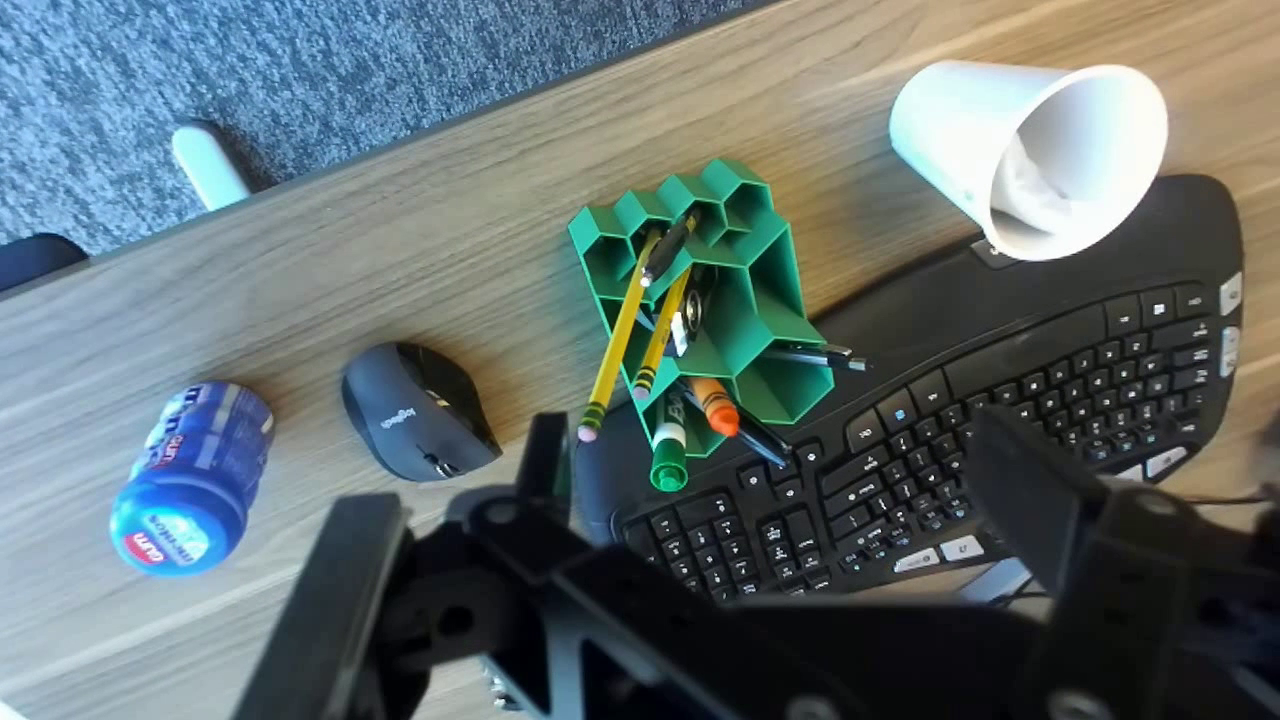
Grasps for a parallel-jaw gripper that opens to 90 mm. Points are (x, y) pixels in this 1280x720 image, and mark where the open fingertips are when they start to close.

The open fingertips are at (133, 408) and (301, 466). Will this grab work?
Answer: No

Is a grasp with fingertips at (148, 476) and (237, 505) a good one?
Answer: No

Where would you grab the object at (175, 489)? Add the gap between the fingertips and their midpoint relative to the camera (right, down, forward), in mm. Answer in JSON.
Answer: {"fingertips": [[105, 468], [273, 514]], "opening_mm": 76, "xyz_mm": [-219, 66, 361]}

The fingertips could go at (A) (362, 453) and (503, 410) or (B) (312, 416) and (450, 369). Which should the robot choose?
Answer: A

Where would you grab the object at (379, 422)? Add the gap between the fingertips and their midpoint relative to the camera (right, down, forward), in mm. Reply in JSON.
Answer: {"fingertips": [[349, 434], [488, 384]], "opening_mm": 88, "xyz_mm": [-130, 30, 437]}

